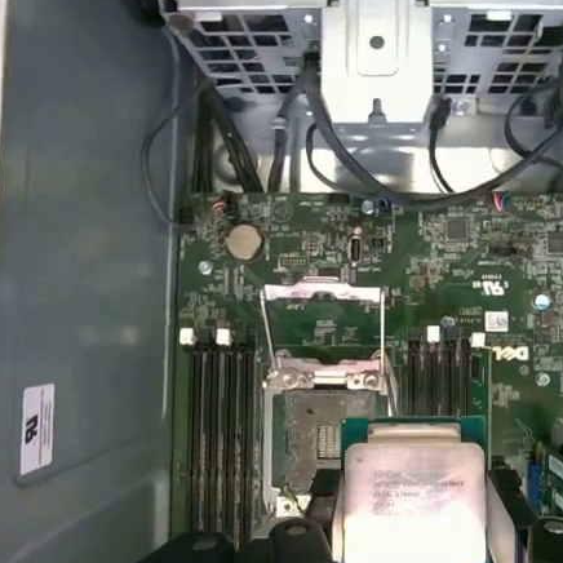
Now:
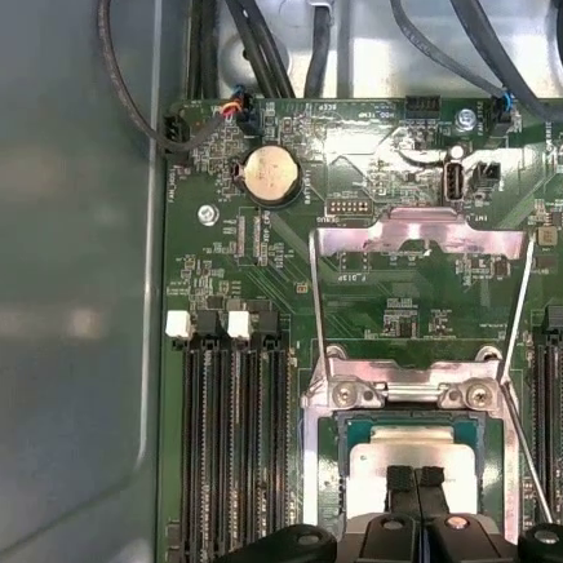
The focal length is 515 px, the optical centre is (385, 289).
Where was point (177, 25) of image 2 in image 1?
[185, 142]
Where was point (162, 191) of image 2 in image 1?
[176, 252]
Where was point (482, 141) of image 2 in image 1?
[378, 220]
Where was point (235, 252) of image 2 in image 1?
[222, 291]
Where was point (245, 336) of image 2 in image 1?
[227, 344]
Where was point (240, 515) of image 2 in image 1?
[224, 454]
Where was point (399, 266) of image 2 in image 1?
[325, 300]
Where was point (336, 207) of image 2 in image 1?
[285, 262]
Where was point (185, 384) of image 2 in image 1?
[190, 373]
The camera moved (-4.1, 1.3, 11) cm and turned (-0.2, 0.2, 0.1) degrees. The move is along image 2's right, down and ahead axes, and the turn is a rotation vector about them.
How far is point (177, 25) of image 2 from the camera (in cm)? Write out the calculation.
Same point in image 1: (185, 142)
Lens distortion: small
Without the rotation = (185, 142) rotated by (0.2, -0.2, -0.1) degrees = (182, 140)
Shift in y = 140 - 25 = 115 px
Pixels from centre = 140 - 289 = -149 px
Depth = (focal length * move down - pixels from centre * move ahead) / shift = (515 * 1.3 - (-149) * 11) / 115 = (669.5 - (-1639)) / 115 = 2308.5 / 115 = 20.1 cm
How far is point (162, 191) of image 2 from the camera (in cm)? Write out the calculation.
Same point in image 1: (176, 252)
Lens distortion: small
Without the rotation = (176, 252) rotated by (0.2, -0.2, -0.1) degrees = (174, 251)
Shift in y = 251 - 191 = 60 px
Pixels from centre = 251 - 289 = -38 px
Depth = (focal length * move down - pixels from centre * move ahead) / shift = (515 * 1.3 - (-38) * 11) / 60 = (669.5 - (-418)) / 60 = 1087.5 / 60 = 18.1 cm
